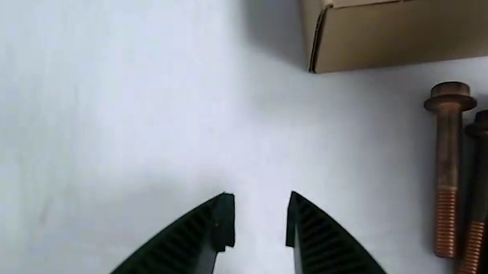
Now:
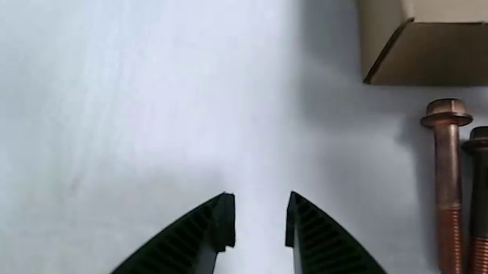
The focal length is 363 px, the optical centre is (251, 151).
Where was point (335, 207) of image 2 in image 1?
hidden
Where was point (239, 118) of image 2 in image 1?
[193, 119]
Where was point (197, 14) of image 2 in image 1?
[145, 23]
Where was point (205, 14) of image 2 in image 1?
[153, 22]
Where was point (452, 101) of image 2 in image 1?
moved
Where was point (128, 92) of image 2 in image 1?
[85, 106]
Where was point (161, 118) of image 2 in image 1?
[118, 128]
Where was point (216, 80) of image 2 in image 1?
[168, 86]
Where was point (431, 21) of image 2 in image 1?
[350, 5]
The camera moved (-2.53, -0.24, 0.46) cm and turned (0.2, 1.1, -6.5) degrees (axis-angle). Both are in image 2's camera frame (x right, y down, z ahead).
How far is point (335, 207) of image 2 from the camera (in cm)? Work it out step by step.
Same point in image 1: hidden, so can't triangulate
Estimated depth ≈ 16.7 cm
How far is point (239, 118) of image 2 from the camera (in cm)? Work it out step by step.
Same point in image 1: (193, 119)
Lens distortion: small
Corrected for the turn = (193, 119) rotated by (-0.2, -1.1, 6.5) degrees = (190, 113)
Shift in x = 190 - 239 = -49 px
Pixels from centre = 190 - 251 = -61 px
Depth = (focal length * move right - pixels from centre * move ahead) / shift = (363 * (-2.53) - (-61) * 0.46) / (-49) = (-918.39 - (-28.06)) / (-49) = -890.33 / (-49) = 18.2 cm
